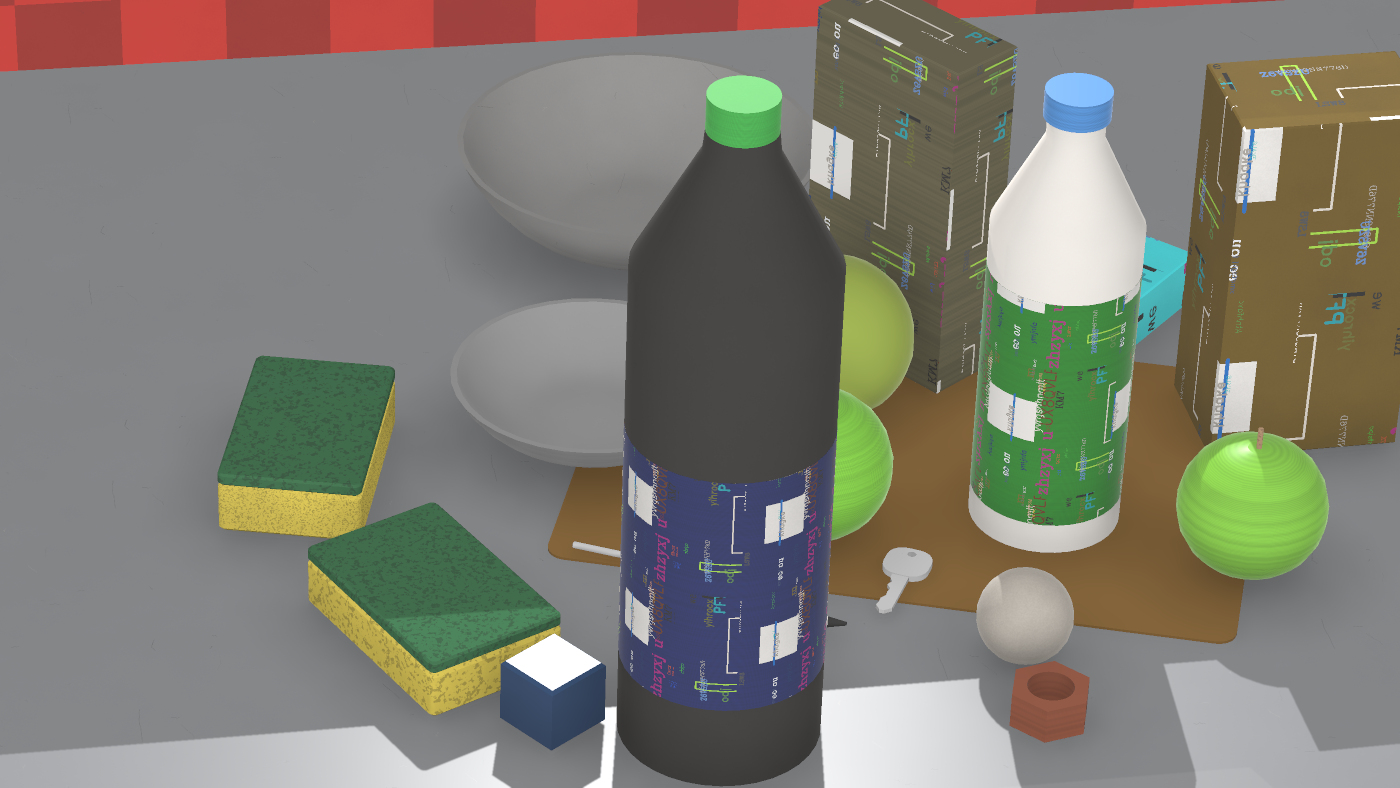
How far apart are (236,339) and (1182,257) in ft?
1.516

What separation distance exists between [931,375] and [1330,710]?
293 millimetres

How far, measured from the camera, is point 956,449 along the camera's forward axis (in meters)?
2.218

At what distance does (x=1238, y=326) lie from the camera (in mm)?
2179

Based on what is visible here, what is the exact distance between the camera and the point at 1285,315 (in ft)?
7.155

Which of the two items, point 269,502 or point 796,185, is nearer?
point 796,185

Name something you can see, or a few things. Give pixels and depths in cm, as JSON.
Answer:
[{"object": "sponge", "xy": [306, 447], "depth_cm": 214.9}]

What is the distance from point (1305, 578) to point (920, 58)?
0.295 m

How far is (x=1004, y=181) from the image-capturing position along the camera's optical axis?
222.3cm

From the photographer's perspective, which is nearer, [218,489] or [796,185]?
[796,185]

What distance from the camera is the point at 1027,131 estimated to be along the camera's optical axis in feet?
8.107

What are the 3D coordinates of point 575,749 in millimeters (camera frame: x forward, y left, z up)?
(2020, 53, -152)

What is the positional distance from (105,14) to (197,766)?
70.6cm

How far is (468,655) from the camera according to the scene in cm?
202.8

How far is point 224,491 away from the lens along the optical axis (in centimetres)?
213.4

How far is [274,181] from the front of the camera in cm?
240.6

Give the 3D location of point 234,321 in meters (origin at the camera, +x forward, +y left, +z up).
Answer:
(2.294, 0.225, 0.035)

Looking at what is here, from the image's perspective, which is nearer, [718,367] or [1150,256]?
[718,367]
